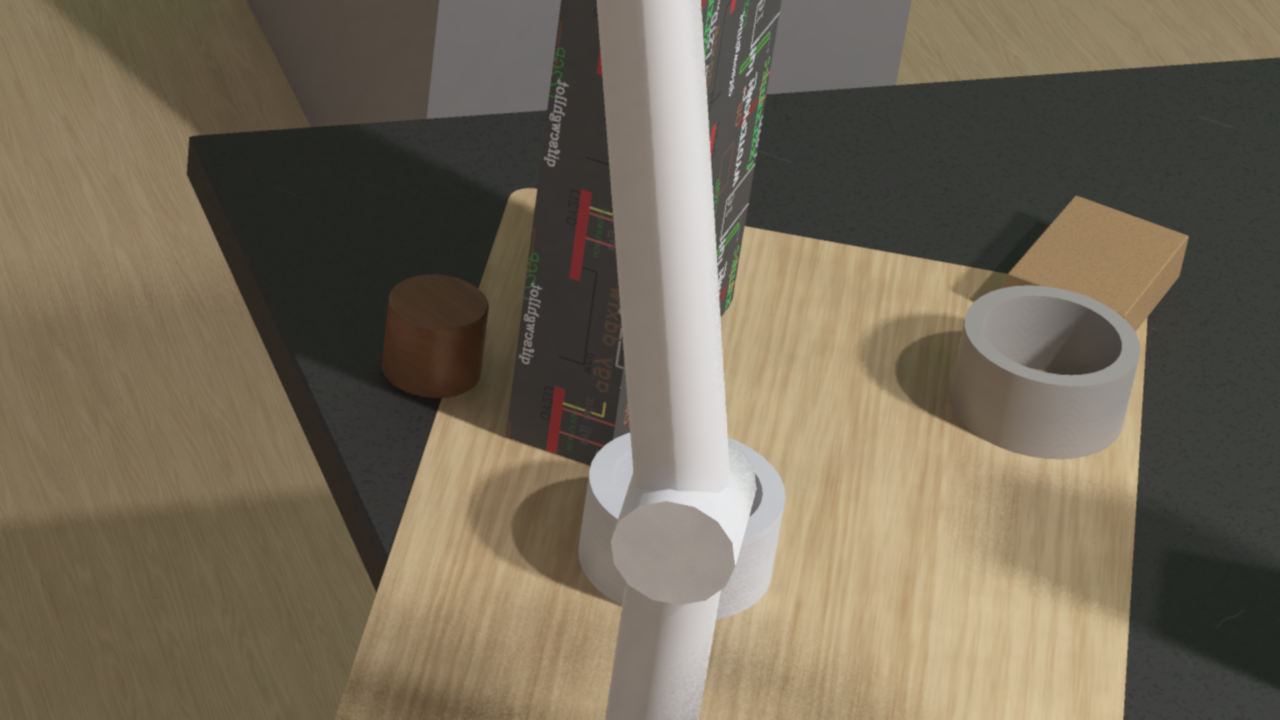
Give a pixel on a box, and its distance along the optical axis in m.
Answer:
(1104, 259), 2.191 m

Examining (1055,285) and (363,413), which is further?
(1055,285)

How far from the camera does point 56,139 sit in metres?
3.462

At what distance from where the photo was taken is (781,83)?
328.6cm

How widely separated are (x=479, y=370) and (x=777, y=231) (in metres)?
0.250

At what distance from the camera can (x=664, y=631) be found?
1.680 metres

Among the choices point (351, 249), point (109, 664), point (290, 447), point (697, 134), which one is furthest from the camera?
point (290, 447)

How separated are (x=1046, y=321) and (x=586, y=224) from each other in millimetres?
315

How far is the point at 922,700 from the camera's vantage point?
188.7 cm

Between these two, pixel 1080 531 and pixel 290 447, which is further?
pixel 290 447

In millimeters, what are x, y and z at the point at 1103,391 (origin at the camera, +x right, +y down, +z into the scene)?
(246, 17, 2055)

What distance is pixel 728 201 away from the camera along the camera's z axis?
207.7 cm

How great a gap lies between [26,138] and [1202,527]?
167.7cm

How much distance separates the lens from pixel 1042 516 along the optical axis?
2.027 m

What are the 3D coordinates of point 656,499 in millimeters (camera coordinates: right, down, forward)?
(7, 59, 1635)

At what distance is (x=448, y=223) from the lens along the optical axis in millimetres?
2193

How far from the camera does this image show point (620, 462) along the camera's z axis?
1.943 metres

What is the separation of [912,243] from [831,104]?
0.156m
